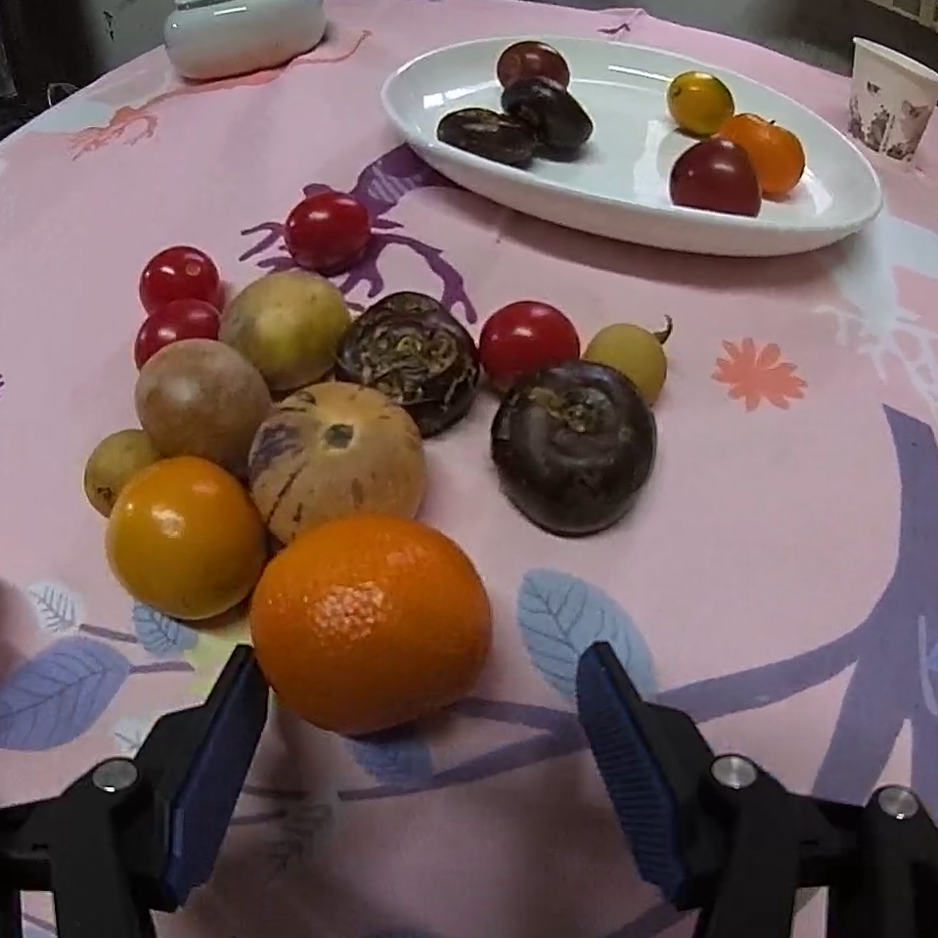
4 in of clearance, enough for the orange at (371, 621)? Format: JSON
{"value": true}
Of the dark fruit at (571, 431) and the white jar, which is a longer way from the camera? Format: JSON
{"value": "white jar"}
what depth is the white plate at
Give it in inches. Format: JSON
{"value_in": 8.3}
how far away is the orange at (371, 621) from the camera in this shot
Give it in inches. Format: JSON
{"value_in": 3.9}
